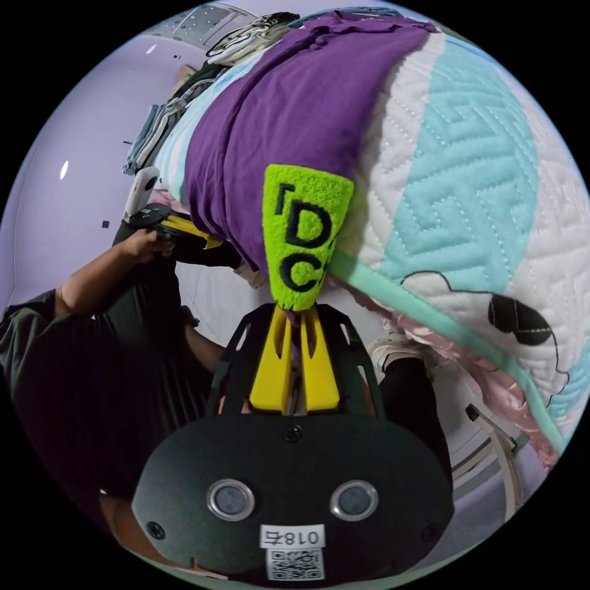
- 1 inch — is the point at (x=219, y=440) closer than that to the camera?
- No.
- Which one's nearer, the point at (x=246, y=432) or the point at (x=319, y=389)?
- The point at (x=246, y=432).
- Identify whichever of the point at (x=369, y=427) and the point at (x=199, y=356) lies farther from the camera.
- The point at (x=199, y=356).
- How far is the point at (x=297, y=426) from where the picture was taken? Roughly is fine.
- 2 inches.
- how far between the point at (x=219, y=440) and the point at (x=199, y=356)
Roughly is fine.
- 12 inches.
